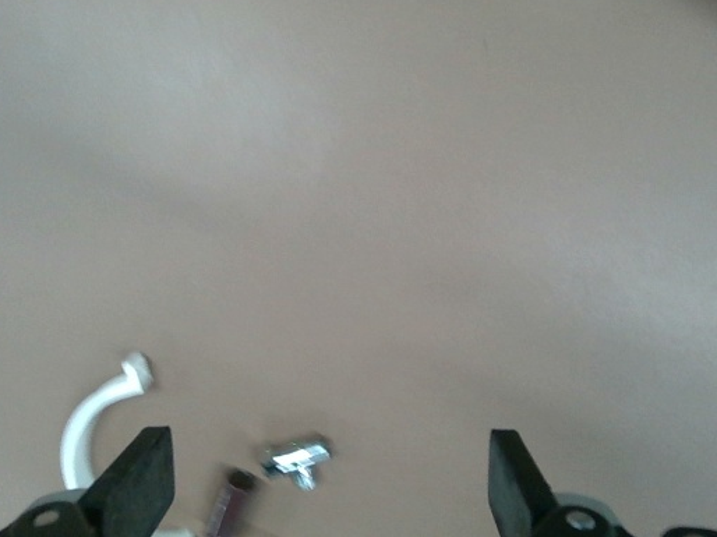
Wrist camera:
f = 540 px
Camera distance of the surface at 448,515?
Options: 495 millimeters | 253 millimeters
495 millimeters
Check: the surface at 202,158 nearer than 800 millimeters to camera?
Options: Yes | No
Yes
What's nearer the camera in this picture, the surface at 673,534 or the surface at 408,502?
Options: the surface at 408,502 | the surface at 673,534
the surface at 673,534
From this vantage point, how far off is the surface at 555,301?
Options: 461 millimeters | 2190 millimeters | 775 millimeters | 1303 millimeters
461 millimeters
